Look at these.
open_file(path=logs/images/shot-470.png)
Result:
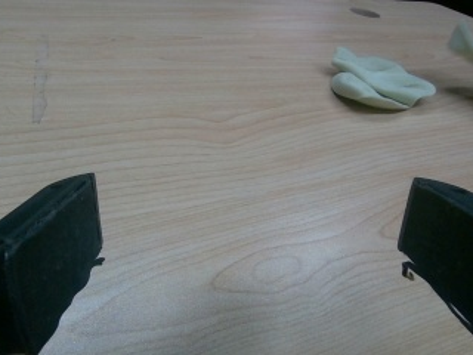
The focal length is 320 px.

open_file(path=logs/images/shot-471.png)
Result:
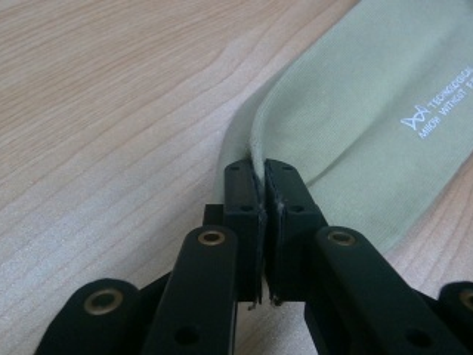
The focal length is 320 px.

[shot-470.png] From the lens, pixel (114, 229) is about 0.154 m away.
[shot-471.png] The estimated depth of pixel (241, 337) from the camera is 0.099 m.
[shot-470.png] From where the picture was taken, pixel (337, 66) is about 0.327 m away.
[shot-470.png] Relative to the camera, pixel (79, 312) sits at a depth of 0.123 m.
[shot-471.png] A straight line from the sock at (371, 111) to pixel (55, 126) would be 0.120 m long.
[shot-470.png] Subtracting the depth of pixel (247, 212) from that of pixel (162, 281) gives -0.038 m.
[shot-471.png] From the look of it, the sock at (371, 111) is 0.121 m from the camera.
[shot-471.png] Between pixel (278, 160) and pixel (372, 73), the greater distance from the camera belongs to pixel (372, 73).
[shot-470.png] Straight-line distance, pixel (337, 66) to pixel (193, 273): 0.269 m.
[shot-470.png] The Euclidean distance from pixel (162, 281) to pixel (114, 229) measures 0.037 m.
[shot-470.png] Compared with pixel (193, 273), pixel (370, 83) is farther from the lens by 0.172 m.
